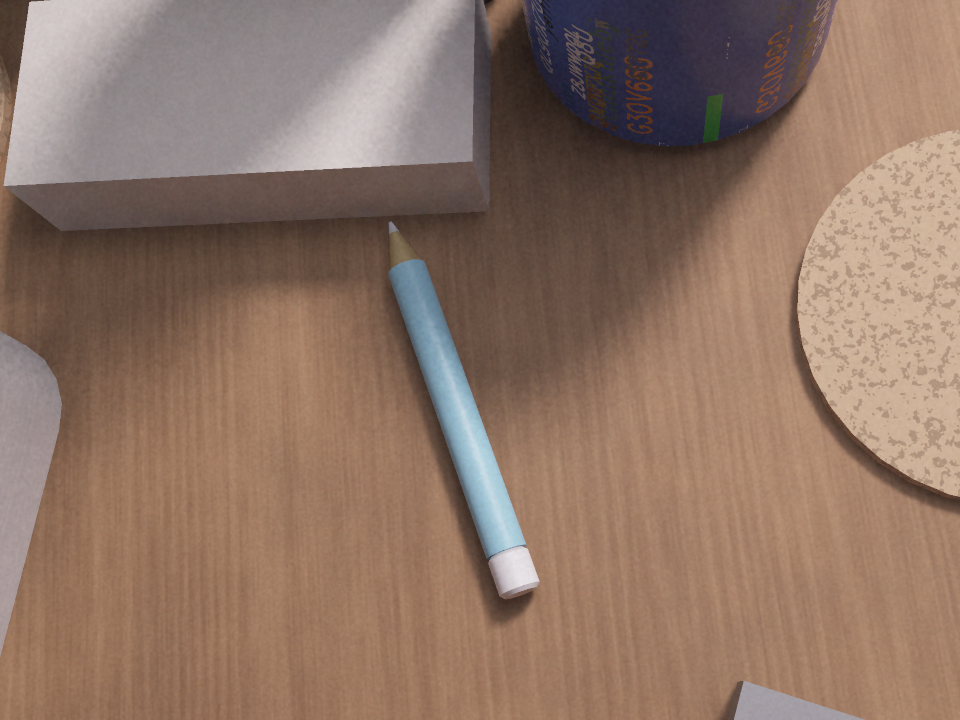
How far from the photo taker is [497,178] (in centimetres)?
30.2

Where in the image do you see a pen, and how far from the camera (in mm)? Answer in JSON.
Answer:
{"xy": [460, 422], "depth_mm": 275}

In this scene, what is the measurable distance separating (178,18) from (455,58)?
0.246 ft

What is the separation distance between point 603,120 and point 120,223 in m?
0.133

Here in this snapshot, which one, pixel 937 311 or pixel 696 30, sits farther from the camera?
pixel 937 311

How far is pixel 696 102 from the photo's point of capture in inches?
10.61

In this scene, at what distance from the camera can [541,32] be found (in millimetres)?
274

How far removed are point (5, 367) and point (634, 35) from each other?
0.168 meters

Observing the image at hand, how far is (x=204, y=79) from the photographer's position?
28.9cm

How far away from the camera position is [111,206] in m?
0.300

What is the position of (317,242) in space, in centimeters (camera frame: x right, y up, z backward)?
(-4.3, 3.1, -30.5)

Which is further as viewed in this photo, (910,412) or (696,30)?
(910,412)

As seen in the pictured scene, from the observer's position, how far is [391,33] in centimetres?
28.5

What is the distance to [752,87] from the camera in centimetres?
26.9

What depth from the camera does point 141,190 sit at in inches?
11.43

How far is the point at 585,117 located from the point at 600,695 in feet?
0.470

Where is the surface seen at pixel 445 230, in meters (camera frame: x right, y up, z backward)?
(-0.009, 0.034, -0.300)

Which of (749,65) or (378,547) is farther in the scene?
(378,547)
